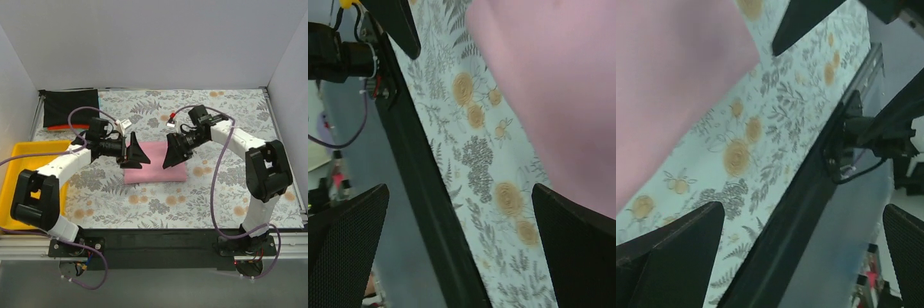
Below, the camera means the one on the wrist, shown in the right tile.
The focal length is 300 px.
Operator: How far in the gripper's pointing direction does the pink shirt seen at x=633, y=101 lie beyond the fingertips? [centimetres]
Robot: Approximately 9.9 centimetres
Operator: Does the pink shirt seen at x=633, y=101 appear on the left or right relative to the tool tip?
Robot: Left
